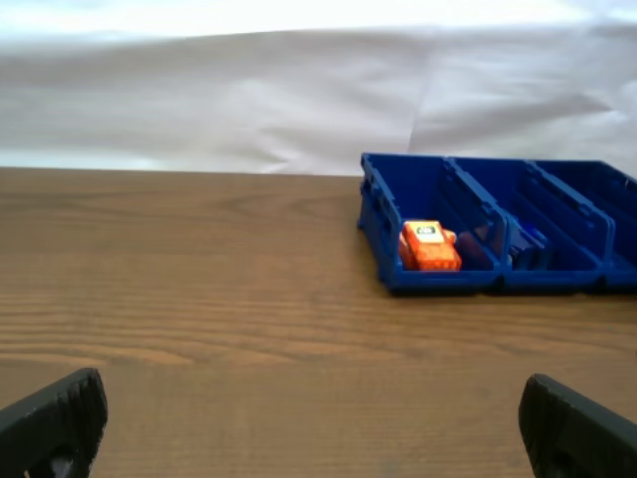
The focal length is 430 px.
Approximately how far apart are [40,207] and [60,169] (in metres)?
0.12

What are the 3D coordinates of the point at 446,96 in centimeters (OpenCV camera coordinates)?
(17.2, -19.2, 58.4)

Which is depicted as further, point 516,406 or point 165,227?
point 165,227

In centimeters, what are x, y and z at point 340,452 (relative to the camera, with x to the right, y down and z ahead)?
(1.3, 13.2, 26.5)

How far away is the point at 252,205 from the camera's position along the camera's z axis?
0.54m

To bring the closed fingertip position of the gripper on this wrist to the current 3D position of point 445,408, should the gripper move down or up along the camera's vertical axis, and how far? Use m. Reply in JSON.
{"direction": "down", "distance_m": 0.081}

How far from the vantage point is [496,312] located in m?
0.39

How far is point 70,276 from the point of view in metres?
0.39

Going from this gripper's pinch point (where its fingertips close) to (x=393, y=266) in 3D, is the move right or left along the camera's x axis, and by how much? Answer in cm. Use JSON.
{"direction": "right", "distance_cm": 6.8}

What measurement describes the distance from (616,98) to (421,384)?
54.9 cm

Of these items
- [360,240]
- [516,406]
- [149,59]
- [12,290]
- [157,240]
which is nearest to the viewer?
[516,406]

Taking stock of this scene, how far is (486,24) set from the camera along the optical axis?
0.54 metres

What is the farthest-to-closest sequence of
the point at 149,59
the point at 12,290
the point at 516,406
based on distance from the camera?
the point at 149,59
the point at 12,290
the point at 516,406

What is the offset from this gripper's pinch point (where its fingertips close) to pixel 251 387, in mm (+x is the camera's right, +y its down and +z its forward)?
(-44, 68, 204)

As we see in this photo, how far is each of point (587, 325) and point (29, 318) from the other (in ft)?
1.56

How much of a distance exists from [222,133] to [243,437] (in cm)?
42.3

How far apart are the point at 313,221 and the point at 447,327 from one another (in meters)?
0.21

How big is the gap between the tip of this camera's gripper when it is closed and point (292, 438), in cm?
19.6

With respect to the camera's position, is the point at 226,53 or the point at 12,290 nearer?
the point at 12,290

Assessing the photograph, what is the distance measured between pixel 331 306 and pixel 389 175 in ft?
0.61

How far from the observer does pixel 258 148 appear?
1.965 feet

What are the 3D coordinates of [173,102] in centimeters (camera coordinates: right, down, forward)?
(-19.0, -17.7, 55.4)

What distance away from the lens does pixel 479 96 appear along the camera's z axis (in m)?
0.59

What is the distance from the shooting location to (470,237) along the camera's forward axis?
0.41m

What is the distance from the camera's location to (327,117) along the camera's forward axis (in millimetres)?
584

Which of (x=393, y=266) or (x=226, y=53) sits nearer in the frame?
(x=393, y=266)

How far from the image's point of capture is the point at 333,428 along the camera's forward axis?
0.28 meters
